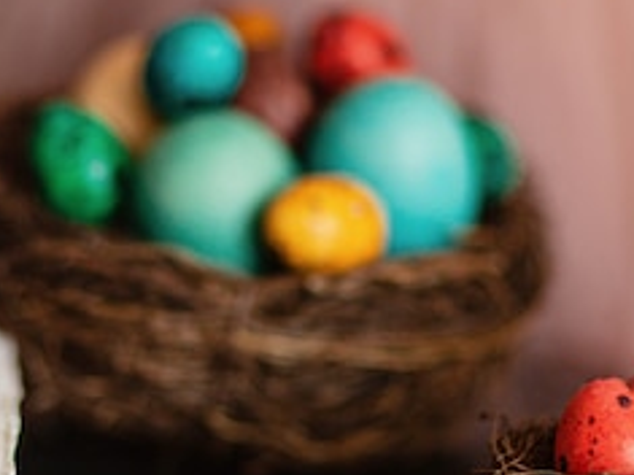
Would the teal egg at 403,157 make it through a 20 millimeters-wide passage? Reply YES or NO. NO
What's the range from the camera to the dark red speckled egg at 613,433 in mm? About 680 millimeters
